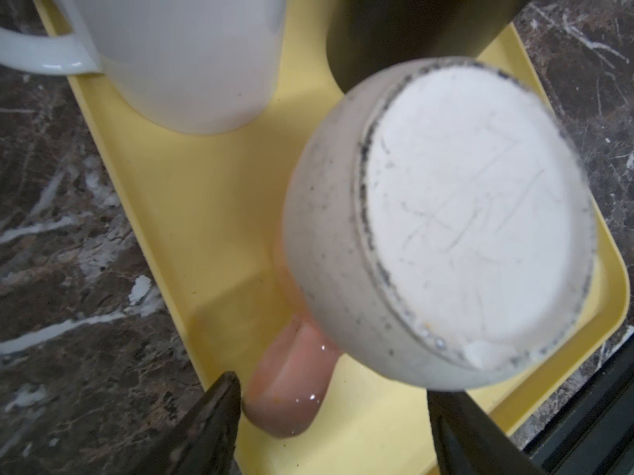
1. If the only one of the white glazed mug at (188, 56) and the cream mug at (438, 225) left unmoved is the one nearest the lens, is the cream mug at (438, 225) left unmoved?
yes
2. In a mirror-image copy of this photo, is the handle at (42, 55) to the left or right of the cream mug at (438, 225)?
right
3. If the white glazed mug at (188, 56) were perfectly sharp in this shot, would any blur on the cream mug at (438, 225) come from it being behind the focus or in front of the focus?
in front of the focus
4. Scanning the picture left to right like English text, which would you reach first, the white glazed mug at (188, 56) or the cream mug at (438, 225)?
the white glazed mug
5. To move the white glazed mug at (188, 56) onto the spot of the black cylindrical mug at (383, 33) by the shortest path, which way does it go in the image, left or right?
right
